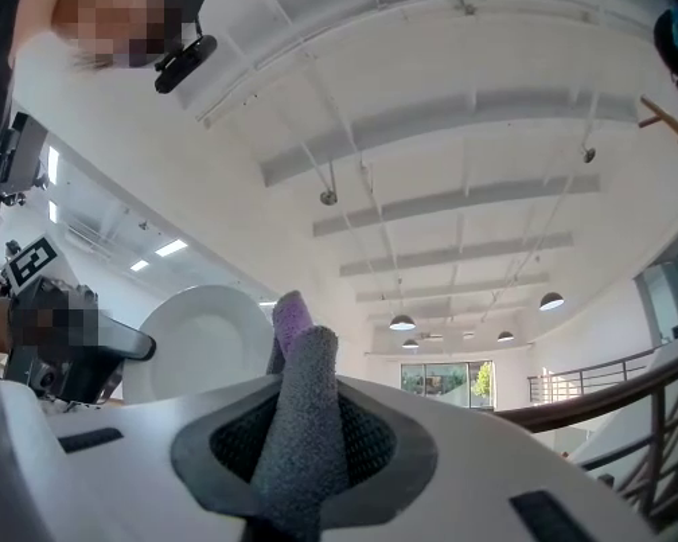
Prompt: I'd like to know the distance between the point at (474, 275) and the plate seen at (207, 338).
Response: Somewhere around 609.6 centimetres.

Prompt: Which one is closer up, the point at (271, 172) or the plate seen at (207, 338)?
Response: The plate seen at (207, 338).

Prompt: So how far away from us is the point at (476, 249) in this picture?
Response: Close to 419.9 centimetres.

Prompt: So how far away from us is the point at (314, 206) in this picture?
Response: Looks like 360.6 centimetres.

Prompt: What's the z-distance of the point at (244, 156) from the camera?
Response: 241.9 centimetres or so.

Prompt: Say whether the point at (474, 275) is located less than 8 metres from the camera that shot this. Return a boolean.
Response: true

